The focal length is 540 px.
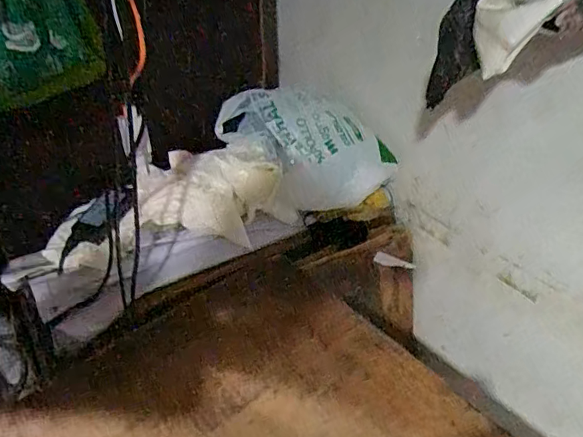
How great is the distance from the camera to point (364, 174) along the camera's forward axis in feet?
3.537

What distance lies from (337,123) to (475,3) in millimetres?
493

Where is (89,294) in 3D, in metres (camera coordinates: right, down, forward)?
(-0.344, 0.130, 0.932)

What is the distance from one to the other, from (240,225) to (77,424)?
0.450 meters

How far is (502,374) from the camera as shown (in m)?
1.104

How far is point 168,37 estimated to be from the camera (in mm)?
800

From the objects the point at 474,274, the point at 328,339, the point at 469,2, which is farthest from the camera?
the point at 474,274

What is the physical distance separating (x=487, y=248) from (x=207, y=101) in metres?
0.614

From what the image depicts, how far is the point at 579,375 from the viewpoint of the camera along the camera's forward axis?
946mm

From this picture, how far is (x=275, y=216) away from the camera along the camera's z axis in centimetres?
107.3

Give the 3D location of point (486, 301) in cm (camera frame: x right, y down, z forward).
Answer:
(39.3, 16.6, 107.1)

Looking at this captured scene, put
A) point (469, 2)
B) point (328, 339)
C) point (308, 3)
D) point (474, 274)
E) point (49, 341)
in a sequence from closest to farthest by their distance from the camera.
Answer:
point (469, 2) < point (328, 339) < point (49, 341) < point (474, 274) < point (308, 3)

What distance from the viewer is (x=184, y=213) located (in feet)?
3.400

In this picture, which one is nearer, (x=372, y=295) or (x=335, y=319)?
(x=335, y=319)

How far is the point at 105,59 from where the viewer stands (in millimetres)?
804

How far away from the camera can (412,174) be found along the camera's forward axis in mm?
1131

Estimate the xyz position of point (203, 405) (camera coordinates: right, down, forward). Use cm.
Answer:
(-12.1, 25.8, 74.7)

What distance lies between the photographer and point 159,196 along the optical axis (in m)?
1.036

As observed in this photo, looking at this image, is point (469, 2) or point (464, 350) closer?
point (469, 2)

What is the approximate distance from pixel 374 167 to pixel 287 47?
0.352 metres

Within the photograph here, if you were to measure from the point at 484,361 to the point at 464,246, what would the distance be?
0.262 metres

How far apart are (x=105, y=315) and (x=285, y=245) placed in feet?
1.163

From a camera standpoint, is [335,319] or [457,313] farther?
[457,313]
